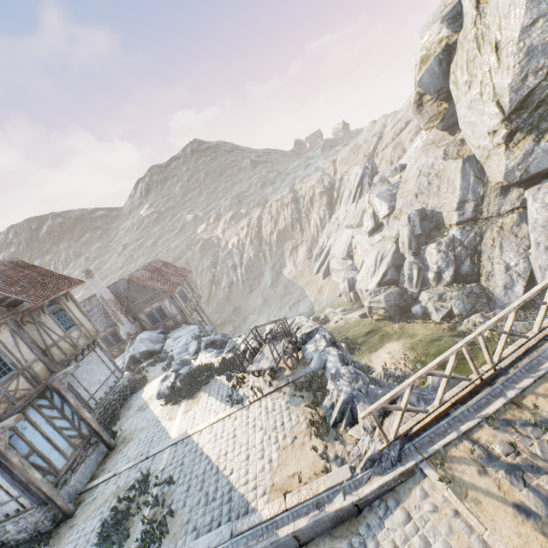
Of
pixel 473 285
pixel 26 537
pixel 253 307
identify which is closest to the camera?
pixel 26 537

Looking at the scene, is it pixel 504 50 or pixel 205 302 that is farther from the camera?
pixel 205 302

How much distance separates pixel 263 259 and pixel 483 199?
3596 centimetres

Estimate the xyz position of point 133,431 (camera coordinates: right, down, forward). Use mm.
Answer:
(-6406, 7185, 12461)

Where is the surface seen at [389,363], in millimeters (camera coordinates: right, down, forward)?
(7625, 5924, 18141)

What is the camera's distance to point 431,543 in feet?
15.0

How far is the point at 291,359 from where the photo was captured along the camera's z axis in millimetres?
10391

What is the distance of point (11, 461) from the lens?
8719 mm

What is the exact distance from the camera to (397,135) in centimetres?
4947

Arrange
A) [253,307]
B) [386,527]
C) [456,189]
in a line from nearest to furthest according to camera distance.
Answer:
1. [386,527]
2. [456,189]
3. [253,307]

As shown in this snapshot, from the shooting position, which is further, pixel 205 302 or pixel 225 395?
pixel 205 302

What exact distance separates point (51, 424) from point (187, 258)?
185 ft

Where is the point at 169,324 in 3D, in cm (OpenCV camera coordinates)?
(-939, 456, 2453)

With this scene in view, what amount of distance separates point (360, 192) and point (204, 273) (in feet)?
113

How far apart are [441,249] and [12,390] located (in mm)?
27162

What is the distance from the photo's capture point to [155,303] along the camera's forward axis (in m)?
24.0

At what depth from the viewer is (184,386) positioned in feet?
43.9

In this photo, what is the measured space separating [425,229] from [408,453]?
22925mm

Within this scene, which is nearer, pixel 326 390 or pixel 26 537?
pixel 326 390

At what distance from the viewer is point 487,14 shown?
1620cm

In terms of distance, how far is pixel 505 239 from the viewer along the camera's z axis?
19.2 meters

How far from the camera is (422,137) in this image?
2888cm

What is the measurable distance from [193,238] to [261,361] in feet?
218
